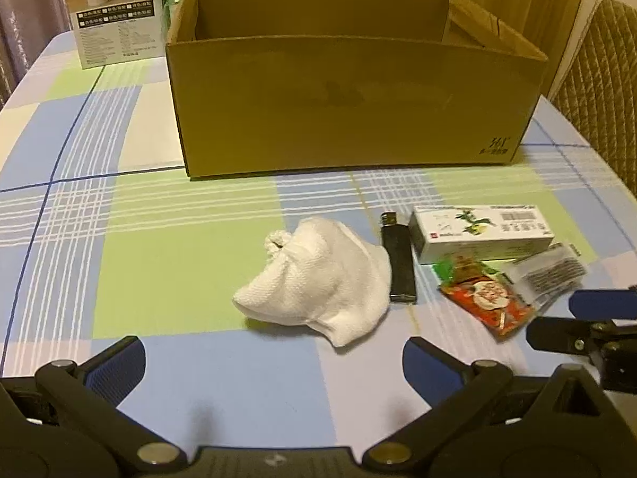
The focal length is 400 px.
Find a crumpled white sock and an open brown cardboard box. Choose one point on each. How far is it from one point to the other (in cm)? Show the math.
Crumpled white sock: at (316, 287), depth ≈ 22.4 cm
Open brown cardboard box: at (354, 102), depth ≈ 29.9 cm
Gap across the image ≈ 14.2 cm
Depth gap = 29.9 − 22.4 = 7.5 cm
Straight-line distance = √(gap across the image² + depth gap²) = √(14.2² + 7.5²) = 16.1 cm
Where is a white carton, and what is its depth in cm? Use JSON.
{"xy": [479, 232], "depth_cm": 27.7}
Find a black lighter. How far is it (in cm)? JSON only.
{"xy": [397, 259], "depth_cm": 28.3}
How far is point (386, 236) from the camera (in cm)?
29.7
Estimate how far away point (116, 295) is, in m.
0.269
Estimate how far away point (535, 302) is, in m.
0.246
